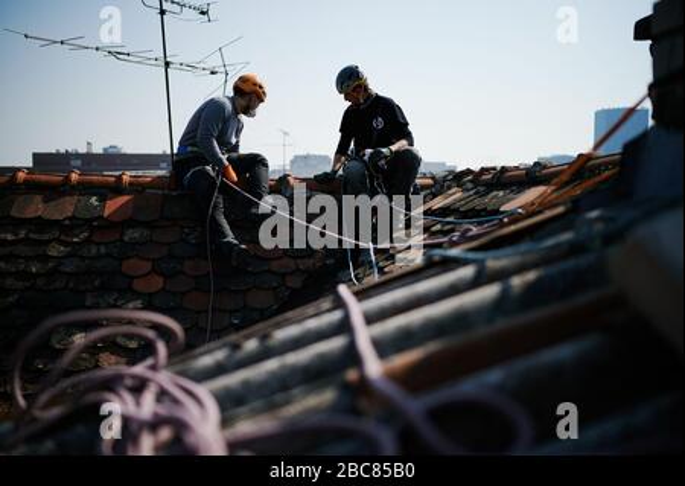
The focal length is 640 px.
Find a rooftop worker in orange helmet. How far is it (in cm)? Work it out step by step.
Position in the image: (223, 159)
Opposite edges: (216, 249), (238, 78)
Size in the image = sqrt((238 - 216)**2 + (249 - 78)**2) = 172 px
Real size ~ 120.7 cm
Distance from the camera = focal length * real size / size in the image = 640 * 120.7 / 172 = 449.1 cm
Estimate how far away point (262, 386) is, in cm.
209.1
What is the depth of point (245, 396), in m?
2.084
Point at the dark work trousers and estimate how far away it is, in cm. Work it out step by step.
Position in the image: (390, 179)
Opposite edges: (344, 194), (420, 162)
Size in the image = sqrt((420 - 344)**2 + (194 - 162)**2) = 82 px
Real size ~ 59.8 cm
Distance from the camera = focal length * real size / size in the image = 640 * 59.8 / 82 = 466.7 cm
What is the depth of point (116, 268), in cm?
416.2
